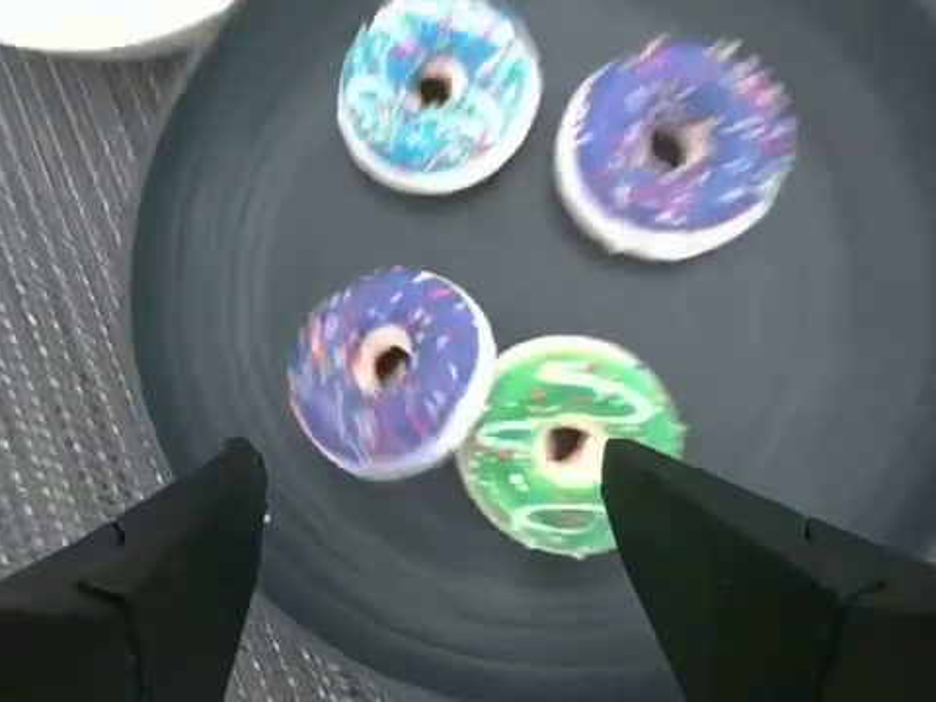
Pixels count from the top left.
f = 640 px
The in-plane displacement between the gripper axis and the white plate at (82, 28) amounts to 90 millimeters left and 79 millimeters up.
To point right at the black plate at (814, 334), I need to shift 90 millimeters right and 9 millimeters up.
Seen from the wrist camera, the small green donut at (580, 396) is offset from the fingertips by 35 millimeters right.
